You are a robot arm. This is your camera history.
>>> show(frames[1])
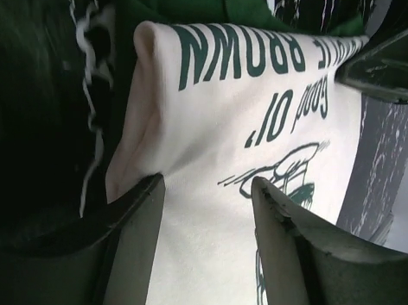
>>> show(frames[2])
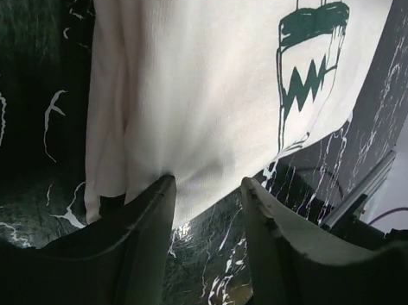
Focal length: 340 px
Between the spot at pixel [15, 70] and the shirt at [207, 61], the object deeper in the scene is the shirt at [207, 61].
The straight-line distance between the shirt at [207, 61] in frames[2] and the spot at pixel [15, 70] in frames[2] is 0.066 meters.
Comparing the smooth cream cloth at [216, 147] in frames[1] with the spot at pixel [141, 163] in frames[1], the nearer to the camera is the spot at pixel [141, 163] in frames[1].
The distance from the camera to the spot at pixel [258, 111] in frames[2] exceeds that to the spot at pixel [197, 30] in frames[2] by 0.048 meters.
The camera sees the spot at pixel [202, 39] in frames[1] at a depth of 0.126 meters.
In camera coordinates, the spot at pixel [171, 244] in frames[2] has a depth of 0.209 meters.
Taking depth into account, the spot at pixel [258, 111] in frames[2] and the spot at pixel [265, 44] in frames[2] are 0.033 meters apart.
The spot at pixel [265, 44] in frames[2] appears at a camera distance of 0.152 meters.
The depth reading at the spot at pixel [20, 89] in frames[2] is 0.106 meters.
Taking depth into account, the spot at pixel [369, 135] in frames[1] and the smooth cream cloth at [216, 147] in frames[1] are 0.334 meters apart.
